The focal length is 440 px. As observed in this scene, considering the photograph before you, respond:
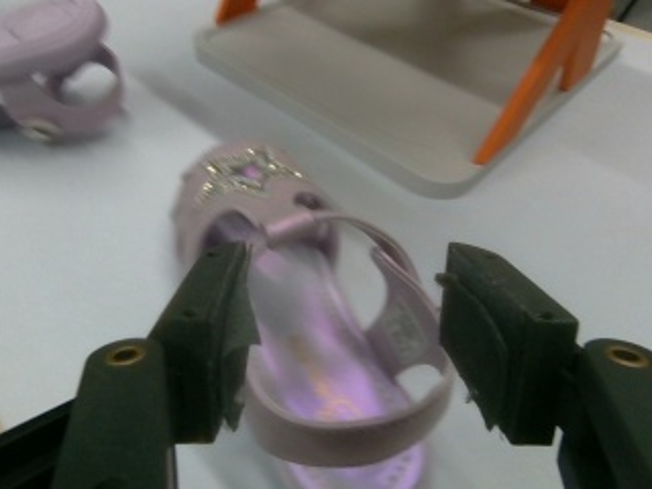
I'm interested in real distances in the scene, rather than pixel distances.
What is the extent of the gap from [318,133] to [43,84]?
159mm

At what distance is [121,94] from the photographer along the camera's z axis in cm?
27.3

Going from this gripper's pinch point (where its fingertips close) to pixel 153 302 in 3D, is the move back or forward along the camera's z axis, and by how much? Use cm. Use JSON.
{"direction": "forward", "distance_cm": 8.8}

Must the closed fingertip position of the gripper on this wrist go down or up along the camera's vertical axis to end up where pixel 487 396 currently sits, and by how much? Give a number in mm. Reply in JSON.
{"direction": "down", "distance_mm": 19}

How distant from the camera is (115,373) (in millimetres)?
60

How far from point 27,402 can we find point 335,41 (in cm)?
30.6

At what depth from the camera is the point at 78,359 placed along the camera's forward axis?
0.598 ft

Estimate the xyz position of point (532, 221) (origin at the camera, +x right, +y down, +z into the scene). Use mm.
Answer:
(112, -13, 245)

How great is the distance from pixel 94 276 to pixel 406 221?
0.528ft

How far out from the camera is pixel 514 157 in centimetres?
27.5

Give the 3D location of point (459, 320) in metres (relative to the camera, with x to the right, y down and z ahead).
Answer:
(0.028, 0.016, 0.093)

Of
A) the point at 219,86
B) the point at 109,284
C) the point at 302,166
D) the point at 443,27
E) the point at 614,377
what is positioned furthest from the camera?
the point at 443,27

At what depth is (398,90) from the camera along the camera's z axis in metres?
0.30

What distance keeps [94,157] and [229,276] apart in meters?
0.22

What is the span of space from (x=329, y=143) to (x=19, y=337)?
0.19m

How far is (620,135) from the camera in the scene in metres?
0.29

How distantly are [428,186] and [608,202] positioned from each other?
0.338 feet

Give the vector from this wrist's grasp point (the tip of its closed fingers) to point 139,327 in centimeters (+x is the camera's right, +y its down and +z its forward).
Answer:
(-8.7, 2.8, 8.0)

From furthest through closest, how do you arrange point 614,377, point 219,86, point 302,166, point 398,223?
1. point 219,86
2. point 302,166
3. point 398,223
4. point 614,377

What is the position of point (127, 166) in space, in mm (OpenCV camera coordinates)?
(-118, -47, 257)

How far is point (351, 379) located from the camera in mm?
155

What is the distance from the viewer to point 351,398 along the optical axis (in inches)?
6.00

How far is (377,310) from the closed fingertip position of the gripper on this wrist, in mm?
97

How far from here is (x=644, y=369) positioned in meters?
0.06

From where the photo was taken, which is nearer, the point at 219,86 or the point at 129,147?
the point at 129,147

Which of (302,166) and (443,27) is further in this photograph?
(443,27)

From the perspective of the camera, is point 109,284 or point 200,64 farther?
point 200,64
